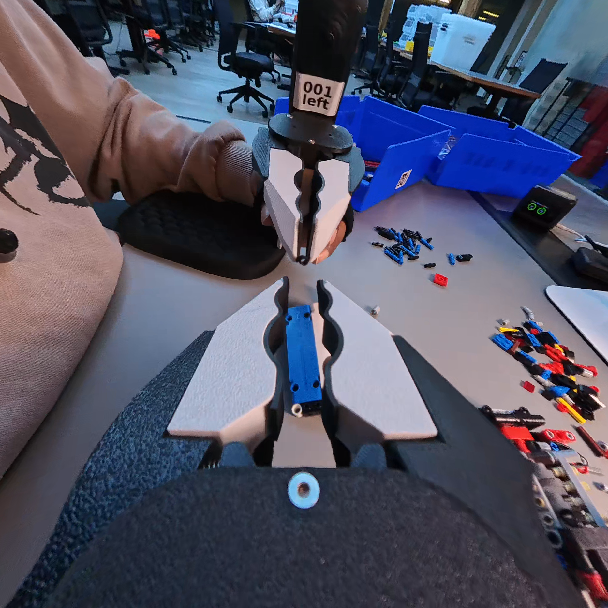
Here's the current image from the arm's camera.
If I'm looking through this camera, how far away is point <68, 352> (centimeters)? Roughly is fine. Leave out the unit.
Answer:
18
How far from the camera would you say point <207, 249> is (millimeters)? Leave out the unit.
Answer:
277
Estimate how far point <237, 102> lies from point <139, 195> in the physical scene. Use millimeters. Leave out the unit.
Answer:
3706
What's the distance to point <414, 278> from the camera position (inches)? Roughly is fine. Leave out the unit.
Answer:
13
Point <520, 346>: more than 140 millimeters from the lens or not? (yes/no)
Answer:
yes
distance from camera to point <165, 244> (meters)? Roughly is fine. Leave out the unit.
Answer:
0.27
